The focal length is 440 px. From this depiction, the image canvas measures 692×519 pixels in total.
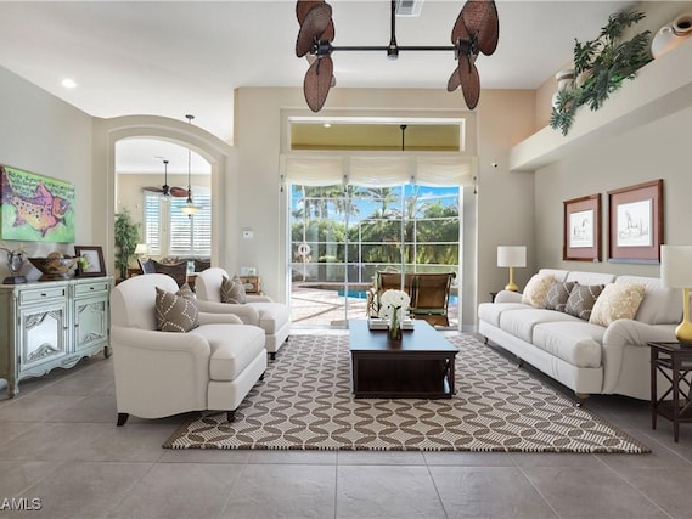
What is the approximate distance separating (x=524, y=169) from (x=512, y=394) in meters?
4.04

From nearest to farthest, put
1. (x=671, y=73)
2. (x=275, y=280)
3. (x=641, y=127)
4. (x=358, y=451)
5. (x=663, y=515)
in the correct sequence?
(x=663, y=515) → (x=358, y=451) → (x=671, y=73) → (x=641, y=127) → (x=275, y=280)

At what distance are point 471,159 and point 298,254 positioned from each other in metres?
3.10

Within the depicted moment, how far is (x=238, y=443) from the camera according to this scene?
2743 millimetres

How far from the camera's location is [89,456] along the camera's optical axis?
258cm

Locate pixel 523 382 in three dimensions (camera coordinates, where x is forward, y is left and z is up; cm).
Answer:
(409, -167, -115)

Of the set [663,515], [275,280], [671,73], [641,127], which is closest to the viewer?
[663,515]

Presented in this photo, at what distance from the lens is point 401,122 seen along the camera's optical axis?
686cm

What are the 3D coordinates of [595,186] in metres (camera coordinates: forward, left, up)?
(5.17, -2.96, 0.87)

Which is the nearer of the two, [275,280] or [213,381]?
[213,381]

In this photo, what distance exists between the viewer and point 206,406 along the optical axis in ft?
9.82

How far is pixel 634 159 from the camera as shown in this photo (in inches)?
176

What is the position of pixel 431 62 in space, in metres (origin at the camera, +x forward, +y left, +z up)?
(5.67, -1.11, 2.56)

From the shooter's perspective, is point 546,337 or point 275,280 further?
point 275,280

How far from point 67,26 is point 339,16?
9.65 feet

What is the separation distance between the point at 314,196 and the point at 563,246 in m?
3.76

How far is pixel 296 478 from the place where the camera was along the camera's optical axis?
235cm

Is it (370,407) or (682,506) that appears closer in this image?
(682,506)

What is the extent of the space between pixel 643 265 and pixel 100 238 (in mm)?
6098

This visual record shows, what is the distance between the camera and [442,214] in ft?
23.3

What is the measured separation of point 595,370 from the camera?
333 cm

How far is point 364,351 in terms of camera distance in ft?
11.8

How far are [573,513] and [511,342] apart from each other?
279 cm
